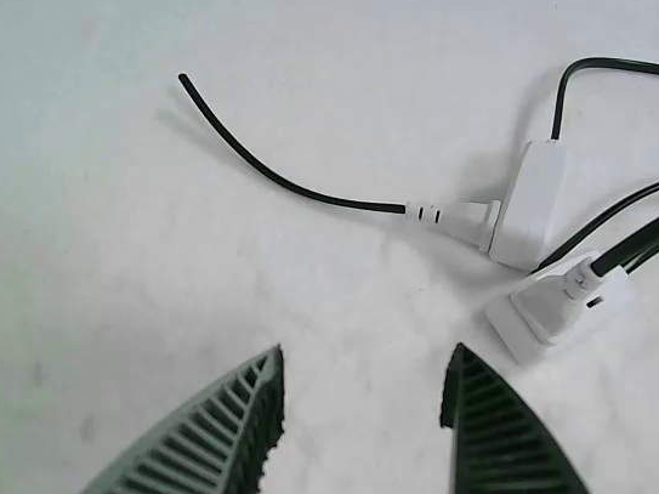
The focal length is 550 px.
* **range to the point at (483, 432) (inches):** 4
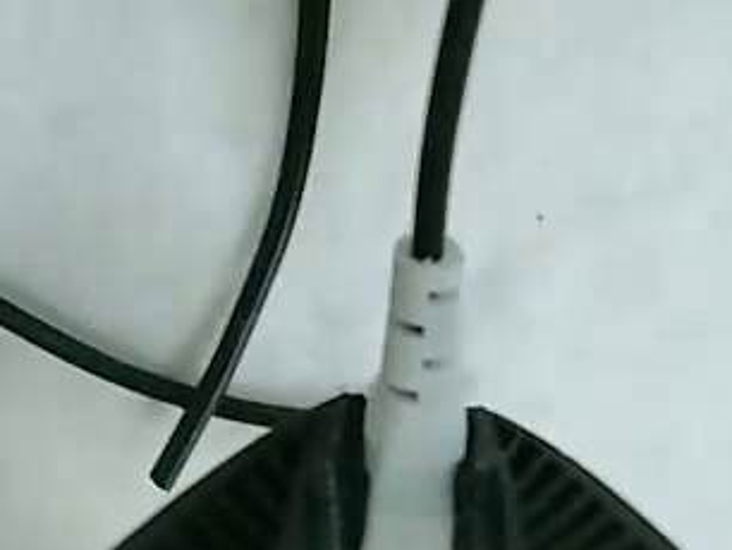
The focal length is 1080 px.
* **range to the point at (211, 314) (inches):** 8
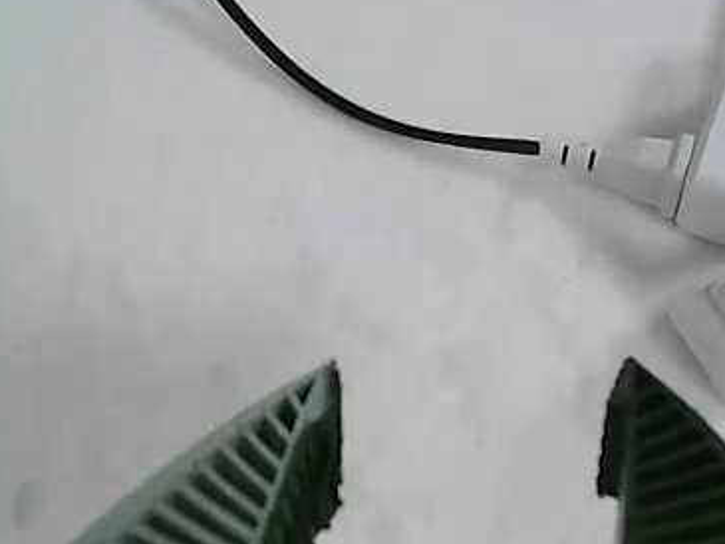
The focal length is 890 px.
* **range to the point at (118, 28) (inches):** 11
